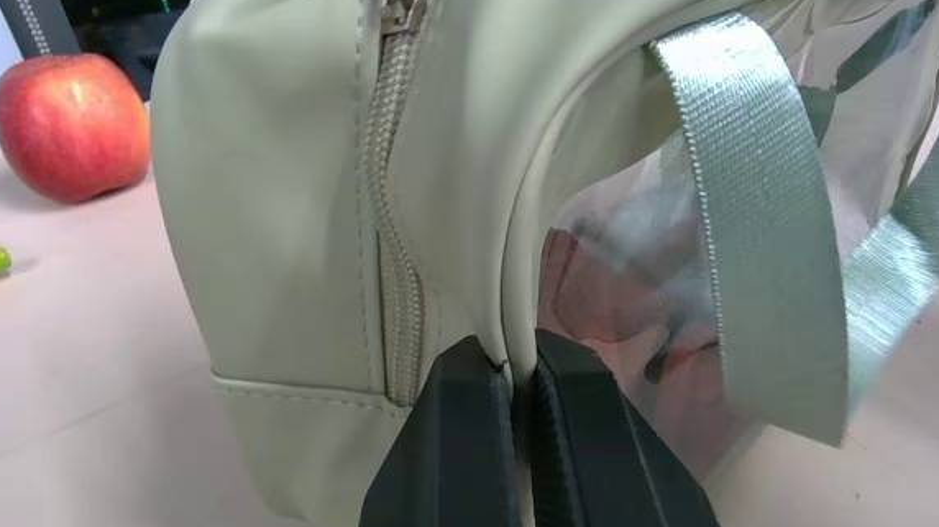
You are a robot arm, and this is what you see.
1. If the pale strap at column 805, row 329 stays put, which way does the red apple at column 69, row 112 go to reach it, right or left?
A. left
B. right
B
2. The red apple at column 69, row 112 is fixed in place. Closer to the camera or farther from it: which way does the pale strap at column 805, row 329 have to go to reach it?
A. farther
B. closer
A
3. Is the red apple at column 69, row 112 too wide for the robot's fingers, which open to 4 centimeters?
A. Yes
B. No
A
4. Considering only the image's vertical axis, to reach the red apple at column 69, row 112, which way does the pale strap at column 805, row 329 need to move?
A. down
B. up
B
